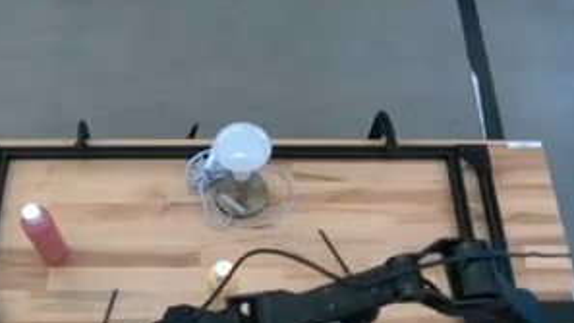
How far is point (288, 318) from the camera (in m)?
0.77
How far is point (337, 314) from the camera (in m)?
0.75
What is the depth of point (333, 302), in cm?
74.0
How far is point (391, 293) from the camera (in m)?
0.70
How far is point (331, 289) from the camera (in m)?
0.75
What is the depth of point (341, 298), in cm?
73.5
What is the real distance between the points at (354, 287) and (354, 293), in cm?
0.7
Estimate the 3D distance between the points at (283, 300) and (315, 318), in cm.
4.7
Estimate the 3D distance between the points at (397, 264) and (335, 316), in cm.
10.7
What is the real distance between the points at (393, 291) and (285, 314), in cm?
14.0
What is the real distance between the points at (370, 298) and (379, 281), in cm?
2.3
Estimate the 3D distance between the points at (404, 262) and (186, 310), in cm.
27.4
